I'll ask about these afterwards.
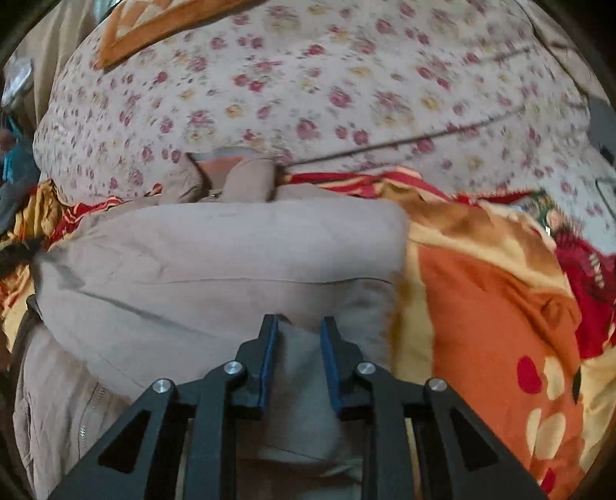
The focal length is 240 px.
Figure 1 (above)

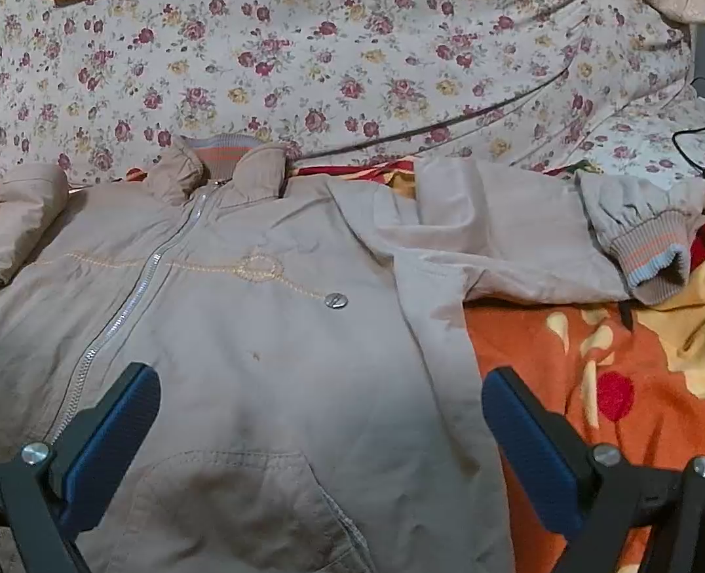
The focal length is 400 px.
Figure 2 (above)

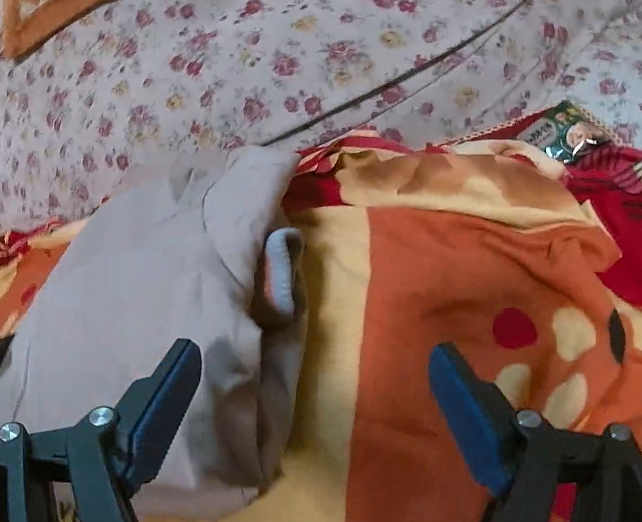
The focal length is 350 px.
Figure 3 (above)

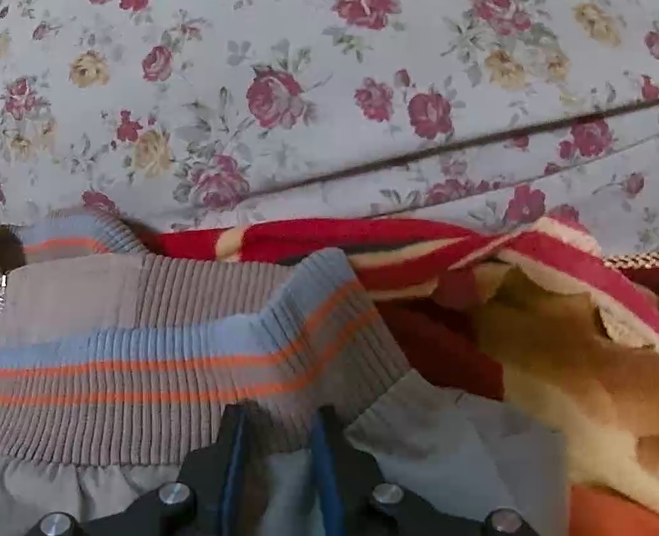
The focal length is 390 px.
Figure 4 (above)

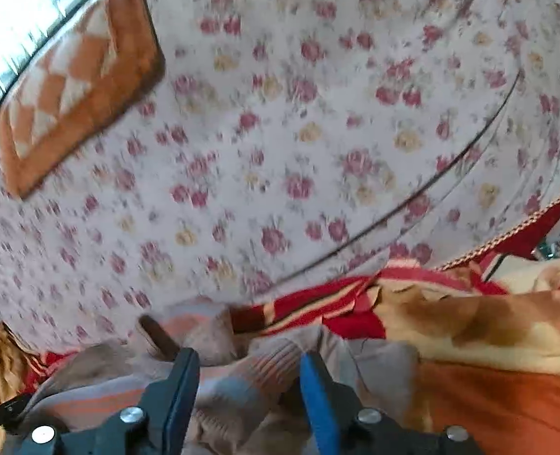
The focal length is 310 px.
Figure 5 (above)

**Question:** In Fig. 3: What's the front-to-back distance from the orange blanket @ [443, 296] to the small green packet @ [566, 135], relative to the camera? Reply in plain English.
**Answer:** From the camera, the small green packet @ [566, 135] is more distant than the orange blanket @ [443, 296] by 4.5 cm.

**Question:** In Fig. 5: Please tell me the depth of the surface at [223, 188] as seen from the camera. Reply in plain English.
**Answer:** As far as I can tell, the surface at [223, 188] is 32.8 cm from the camera.

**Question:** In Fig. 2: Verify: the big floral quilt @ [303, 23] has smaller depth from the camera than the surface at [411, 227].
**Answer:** no

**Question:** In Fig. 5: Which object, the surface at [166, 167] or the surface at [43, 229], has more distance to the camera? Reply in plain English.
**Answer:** Ranking the surface at [166, 167] and the surface at [43, 229] by depth, the farther comes out as the surface at [43, 229].

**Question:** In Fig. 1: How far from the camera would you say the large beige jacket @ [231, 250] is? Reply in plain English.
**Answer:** The camera sees the large beige jacket @ [231, 250] at a depth of 15.3 cm.

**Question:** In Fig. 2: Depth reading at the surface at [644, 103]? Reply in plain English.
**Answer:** The camera's distance to the surface at [644, 103] comes out to 46.0 cm.

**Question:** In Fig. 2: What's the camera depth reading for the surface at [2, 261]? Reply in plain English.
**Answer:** As far as I can tell, the surface at [2, 261] is 24.7 cm from the camera.

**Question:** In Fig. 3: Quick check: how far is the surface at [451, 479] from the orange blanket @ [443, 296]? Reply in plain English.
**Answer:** Straight-line distance, the surface at [451, 479] to the orange blanket @ [443, 296]: 10.7 cm.

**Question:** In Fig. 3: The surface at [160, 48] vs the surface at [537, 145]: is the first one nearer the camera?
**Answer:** no

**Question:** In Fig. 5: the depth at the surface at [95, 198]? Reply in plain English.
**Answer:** The camera sees the surface at [95, 198] at a depth of 38.4 cm.

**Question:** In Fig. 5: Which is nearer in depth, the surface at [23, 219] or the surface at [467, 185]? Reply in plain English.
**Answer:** Between the surface at [23, 219] and the surface at [467, 185], the one more in the foreground is the surface at [467, 185].

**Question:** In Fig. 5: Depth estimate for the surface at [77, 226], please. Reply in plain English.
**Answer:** The surface at [77, 226] is at a depth of 39.4 cm.

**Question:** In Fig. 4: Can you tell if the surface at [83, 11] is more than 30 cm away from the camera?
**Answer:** no

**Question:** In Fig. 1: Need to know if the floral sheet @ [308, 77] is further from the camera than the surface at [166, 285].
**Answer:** yes

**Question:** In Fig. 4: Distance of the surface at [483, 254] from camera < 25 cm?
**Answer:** yes

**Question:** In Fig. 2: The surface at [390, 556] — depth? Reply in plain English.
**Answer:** As far as I can tell, the surface at [390, 556] is 13.6 cm from the camera.

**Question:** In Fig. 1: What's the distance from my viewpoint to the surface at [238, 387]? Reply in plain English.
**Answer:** The surface at [238, 387] sits 7.1 cm from the camera.

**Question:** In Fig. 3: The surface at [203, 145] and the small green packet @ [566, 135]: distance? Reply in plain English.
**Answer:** The direct distance between the surface at [203, 145] and the small green packet @ [566, 135] works out to 38.0 cm.

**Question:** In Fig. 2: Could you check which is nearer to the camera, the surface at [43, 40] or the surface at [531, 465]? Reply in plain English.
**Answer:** Between the surface at [531, 465] and the surface at [43, 40], the nearer to the camera turns out to be the surface at [531, 465].

